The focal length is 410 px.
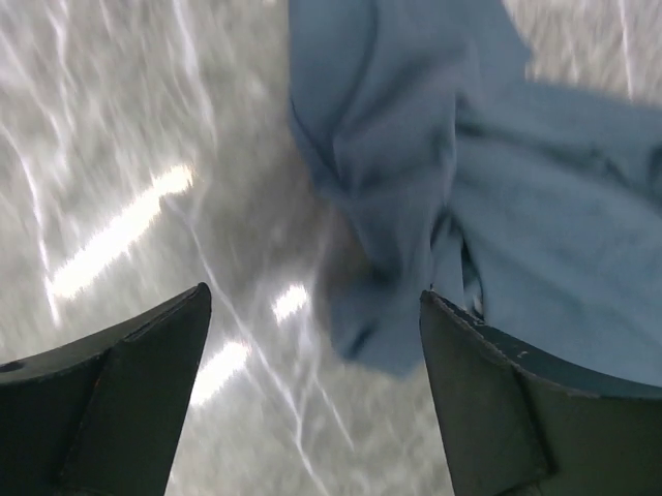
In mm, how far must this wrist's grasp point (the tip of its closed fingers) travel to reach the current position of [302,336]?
94

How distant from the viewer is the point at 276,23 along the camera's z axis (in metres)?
0.202

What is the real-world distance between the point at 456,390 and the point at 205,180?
0.519ft

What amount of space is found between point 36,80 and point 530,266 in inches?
10.40

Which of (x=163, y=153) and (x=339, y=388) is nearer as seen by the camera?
(x=163, y=153)

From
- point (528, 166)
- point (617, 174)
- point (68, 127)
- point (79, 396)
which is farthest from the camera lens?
point (617, 174)

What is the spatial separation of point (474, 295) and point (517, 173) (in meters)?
0.071

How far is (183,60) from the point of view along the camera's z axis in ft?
0.641

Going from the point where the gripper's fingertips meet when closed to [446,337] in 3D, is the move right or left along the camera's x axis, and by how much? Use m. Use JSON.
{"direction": "right", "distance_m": 0.040}

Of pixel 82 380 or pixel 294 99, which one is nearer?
pixel 82 380

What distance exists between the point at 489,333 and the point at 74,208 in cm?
19.4

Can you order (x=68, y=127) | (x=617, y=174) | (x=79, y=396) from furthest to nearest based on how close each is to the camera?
(x=617, y=174) → (x=68, y=127) → (x=79, y=396)

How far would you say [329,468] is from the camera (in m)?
0.258

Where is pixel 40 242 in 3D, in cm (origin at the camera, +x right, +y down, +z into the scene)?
(-14.0, -0.4, 19.5)

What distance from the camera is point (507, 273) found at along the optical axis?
0.229 m

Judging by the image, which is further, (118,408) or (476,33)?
(476,33)

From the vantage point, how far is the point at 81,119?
189 mm

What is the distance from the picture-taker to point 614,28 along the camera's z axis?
250 mm

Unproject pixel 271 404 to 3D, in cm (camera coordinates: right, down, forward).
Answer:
(-3.4, 9.2, 24.0)

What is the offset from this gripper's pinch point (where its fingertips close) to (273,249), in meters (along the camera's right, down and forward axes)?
(-0.025, -0.018, 0.074)

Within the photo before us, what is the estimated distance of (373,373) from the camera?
253mm

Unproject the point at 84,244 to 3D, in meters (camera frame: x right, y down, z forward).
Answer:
(-0.122, -0.003, 0.199)

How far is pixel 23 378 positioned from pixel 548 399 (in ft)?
0.276

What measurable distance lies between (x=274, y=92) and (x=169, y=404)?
0.158 metres

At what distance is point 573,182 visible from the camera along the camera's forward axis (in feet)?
0.734

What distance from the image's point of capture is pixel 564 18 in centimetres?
24.0

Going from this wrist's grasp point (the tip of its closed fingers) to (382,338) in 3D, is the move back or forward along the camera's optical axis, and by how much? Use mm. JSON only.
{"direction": "forward", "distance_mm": 65}
